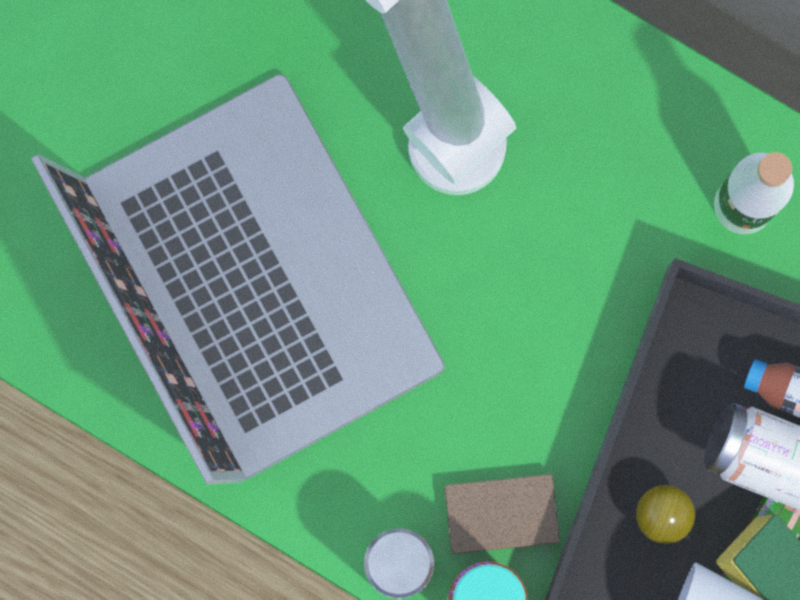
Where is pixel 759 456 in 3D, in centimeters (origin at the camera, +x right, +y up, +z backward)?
(34.1, -14.9, -260.8)

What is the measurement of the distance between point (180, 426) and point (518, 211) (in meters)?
0.452

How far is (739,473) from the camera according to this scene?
261.7 cm

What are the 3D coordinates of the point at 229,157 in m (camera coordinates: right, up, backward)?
(-0.171, 0.143, -2.754)

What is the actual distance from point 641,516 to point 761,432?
0.147 metres

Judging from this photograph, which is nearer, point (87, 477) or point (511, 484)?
point (511, 484)

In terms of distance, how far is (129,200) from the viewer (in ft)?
9.015

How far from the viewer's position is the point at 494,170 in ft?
8.962

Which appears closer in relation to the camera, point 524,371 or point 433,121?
point 433,121

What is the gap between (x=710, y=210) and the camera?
9.059 ft

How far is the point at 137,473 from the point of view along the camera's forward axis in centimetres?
353.8

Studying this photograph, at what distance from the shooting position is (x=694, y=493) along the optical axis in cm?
272.7

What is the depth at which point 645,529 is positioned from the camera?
2662 millimetres

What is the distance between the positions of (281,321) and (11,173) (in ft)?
1.024

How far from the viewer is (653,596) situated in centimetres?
271.6

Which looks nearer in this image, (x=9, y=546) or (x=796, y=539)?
(x=796, y=539)

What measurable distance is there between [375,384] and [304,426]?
82 millimetres
